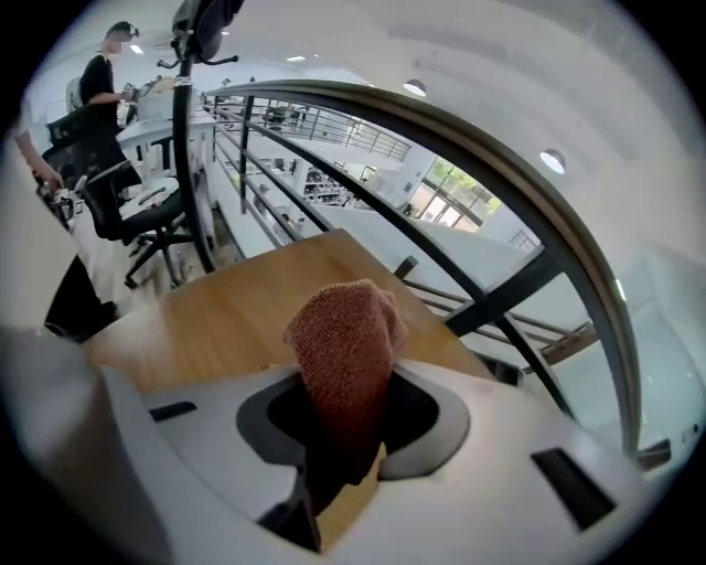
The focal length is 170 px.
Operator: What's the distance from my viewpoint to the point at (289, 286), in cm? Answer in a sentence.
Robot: In camera coordinates, the point at (289, 286) has a depth of 22.2 cm.
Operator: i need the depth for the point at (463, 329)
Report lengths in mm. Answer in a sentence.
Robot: The point at (463, 329) has a depth from the camera of 358 mm.
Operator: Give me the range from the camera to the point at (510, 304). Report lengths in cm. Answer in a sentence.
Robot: The distance between the lens and the point at (510, 304) is 27.0 cm.
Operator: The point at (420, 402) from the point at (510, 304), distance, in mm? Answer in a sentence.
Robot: The distance of the point at (420, 402) from the point at (510, 304) is about 356 mm.
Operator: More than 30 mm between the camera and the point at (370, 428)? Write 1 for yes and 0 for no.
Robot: 1
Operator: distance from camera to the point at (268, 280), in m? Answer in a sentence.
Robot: The distance between the lens and the point at (268, 280) is 0.214 m.
